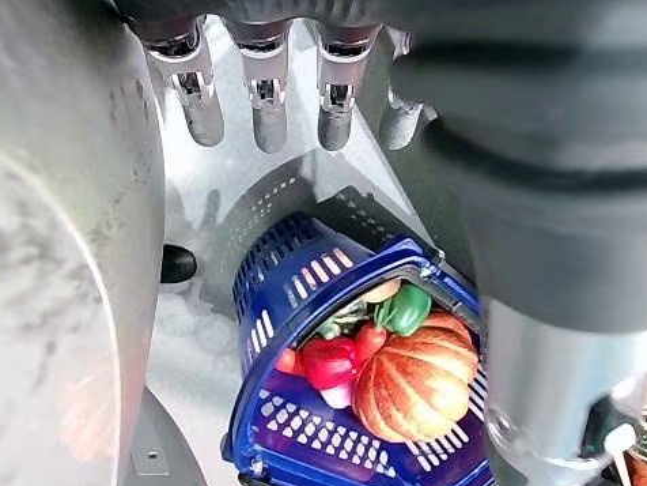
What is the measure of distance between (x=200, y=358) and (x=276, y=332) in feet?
1.483

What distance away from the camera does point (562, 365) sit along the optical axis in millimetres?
72

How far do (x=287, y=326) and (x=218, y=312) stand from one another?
0.383 meters

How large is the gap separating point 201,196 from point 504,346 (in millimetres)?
667

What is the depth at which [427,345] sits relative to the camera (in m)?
0.622

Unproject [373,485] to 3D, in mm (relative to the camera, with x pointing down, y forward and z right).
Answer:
(338, 603, 69)

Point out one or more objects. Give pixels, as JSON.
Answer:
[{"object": "basket", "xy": [307, 436]}]

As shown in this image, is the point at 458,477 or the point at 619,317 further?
the point at 458,477

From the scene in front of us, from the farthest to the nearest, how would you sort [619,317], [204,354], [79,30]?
[204,354] > [79,30] > [619,317]

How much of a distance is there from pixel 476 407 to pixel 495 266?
702 millimetres

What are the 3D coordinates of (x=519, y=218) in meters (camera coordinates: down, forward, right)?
(-0.003, 0.060, 0.027)

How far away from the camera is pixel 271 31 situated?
11.8 cm

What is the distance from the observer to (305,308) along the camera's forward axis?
0.454 m

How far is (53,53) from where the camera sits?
0.257ft

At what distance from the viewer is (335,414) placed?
64.4 centimetres

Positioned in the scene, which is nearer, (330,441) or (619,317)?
(619,317)

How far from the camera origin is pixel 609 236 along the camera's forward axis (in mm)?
56

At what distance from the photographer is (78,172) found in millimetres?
81
